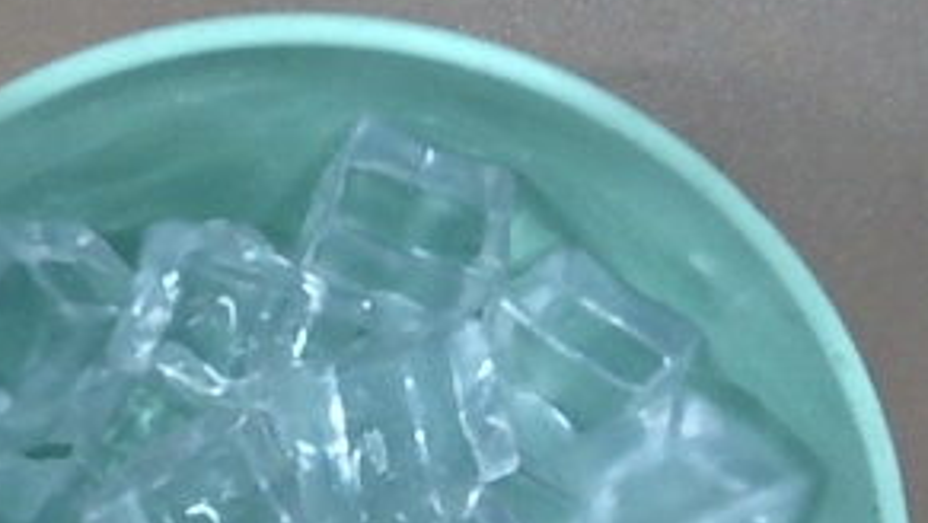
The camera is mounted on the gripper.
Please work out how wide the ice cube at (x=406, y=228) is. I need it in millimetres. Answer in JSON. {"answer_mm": 25}
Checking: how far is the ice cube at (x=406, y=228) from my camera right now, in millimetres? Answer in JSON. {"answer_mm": 156}
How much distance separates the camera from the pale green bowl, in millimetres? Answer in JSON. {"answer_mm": 144}
